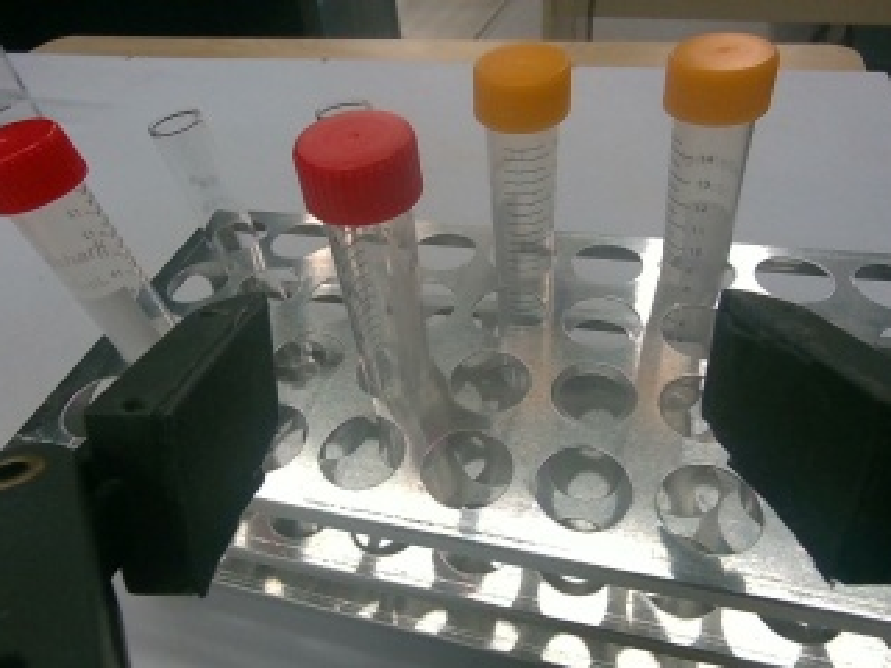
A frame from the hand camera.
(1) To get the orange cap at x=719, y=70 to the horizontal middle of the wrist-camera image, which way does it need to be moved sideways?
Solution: left
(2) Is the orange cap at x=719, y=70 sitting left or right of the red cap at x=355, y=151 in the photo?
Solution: right
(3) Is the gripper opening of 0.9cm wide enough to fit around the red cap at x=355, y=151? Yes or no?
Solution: no
